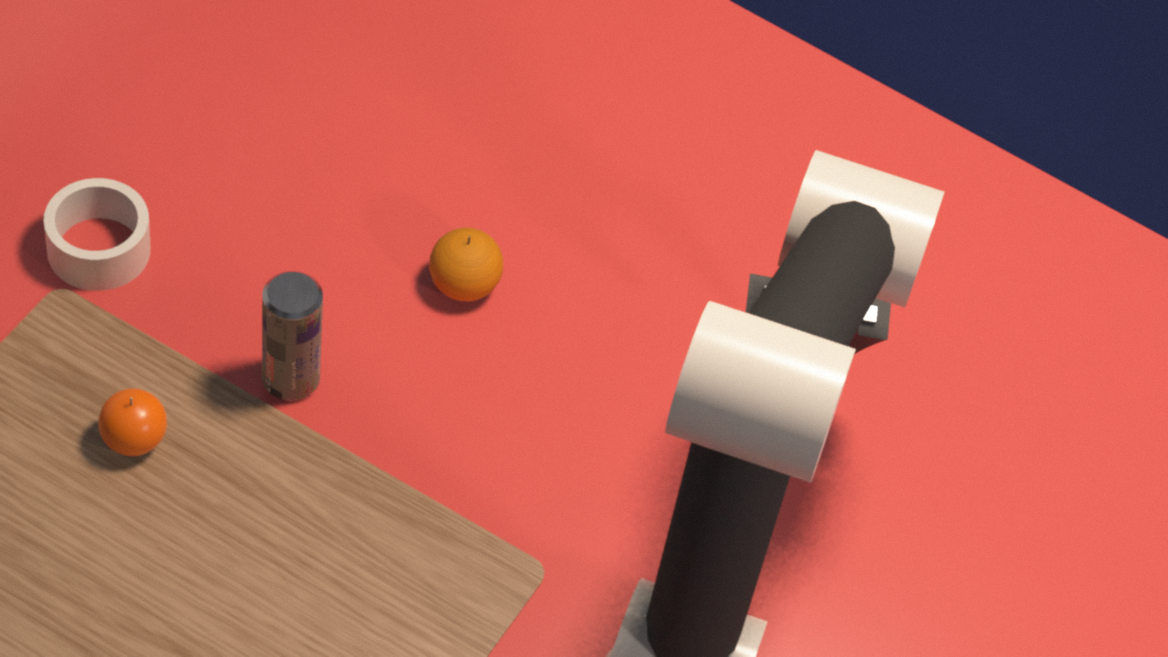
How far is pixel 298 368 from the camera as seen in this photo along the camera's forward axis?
234.3 cm

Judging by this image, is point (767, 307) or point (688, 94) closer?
point (767, 307)

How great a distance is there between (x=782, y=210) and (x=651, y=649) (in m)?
0.609

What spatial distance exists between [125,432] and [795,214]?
624 millimetres

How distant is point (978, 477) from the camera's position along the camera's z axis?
2.416 m

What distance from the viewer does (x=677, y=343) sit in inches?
97.27

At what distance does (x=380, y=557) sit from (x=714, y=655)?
35.2 cm

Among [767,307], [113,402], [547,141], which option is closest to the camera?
[767,307]

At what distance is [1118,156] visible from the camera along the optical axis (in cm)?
357.0

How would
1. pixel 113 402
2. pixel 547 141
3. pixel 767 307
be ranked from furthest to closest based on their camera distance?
1. pixel 547 141
2. pixel 113 402
3. pixel 767 307

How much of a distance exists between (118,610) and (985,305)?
2.885ft

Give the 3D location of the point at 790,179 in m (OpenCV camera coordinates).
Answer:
(0.205, -0.148, 2.603)

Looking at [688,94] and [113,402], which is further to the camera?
[688,94]

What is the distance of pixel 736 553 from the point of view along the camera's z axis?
6.507ft

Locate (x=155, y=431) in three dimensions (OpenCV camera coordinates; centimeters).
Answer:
(-37.6, 9.0, 230.4)

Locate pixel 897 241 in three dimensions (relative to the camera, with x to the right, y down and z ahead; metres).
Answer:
(0.252, -0.070, 2.107)

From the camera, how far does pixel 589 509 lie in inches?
92.62

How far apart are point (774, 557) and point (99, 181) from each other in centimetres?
71.9

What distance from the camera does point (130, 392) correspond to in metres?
2.310

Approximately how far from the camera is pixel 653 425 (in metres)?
2.413

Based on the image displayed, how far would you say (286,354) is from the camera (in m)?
2.324

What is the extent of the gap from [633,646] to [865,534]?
13.15 inches
